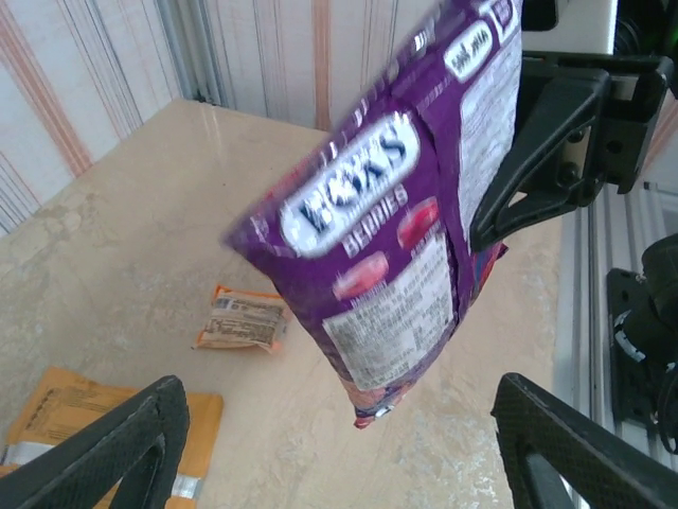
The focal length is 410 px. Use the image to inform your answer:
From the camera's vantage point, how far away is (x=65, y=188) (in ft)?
2.02

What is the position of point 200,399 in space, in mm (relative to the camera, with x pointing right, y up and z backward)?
(-129, -142, -396)

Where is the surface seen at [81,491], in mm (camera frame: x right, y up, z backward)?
(-38, -36, -62)

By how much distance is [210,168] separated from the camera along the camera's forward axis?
25.56 inches

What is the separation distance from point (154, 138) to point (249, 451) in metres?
0.54

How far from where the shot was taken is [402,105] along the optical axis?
0.342 ft

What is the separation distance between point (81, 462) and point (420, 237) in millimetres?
94

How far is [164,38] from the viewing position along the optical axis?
2.348 feet

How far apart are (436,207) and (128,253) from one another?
1.667 ft

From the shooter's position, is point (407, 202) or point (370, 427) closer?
point (407, 202)

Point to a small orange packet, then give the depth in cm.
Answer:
[244, 319], 44.8 cm

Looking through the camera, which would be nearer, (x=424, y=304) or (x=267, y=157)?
(x=424, y=304)

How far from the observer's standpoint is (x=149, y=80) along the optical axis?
712mm

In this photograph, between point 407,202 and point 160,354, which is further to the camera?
point 160,354

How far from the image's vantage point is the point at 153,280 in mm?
506

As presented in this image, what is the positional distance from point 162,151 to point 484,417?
60.7 centimetres

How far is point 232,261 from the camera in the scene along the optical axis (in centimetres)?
52.8

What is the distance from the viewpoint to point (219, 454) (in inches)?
14.90
